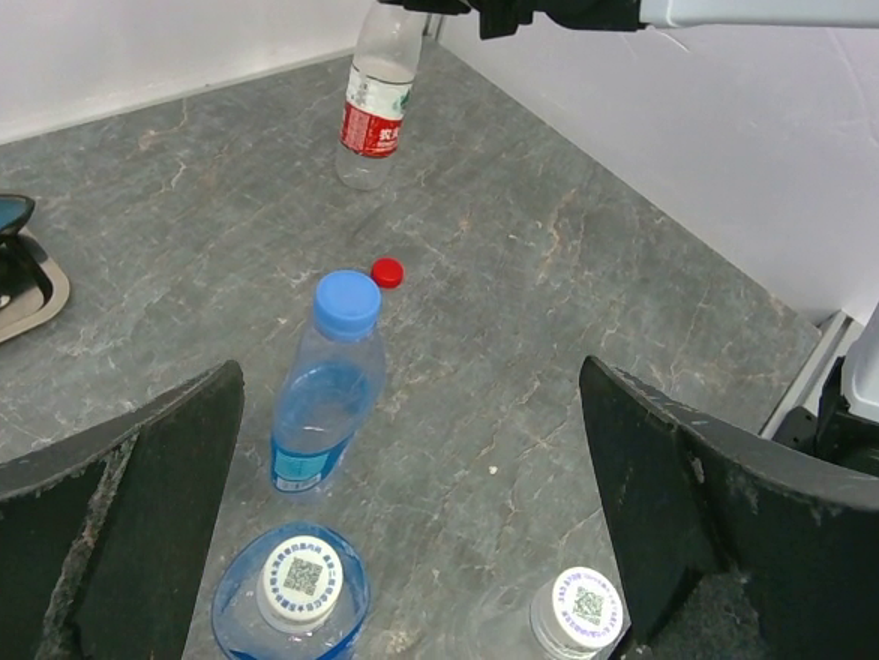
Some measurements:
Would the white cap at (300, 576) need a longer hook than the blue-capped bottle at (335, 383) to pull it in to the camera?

No.

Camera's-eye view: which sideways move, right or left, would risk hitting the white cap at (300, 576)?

Left.

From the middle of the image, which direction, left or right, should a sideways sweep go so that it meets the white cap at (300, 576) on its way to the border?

Left.

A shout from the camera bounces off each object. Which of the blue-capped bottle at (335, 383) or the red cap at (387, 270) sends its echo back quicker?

The blue-capped bottle.

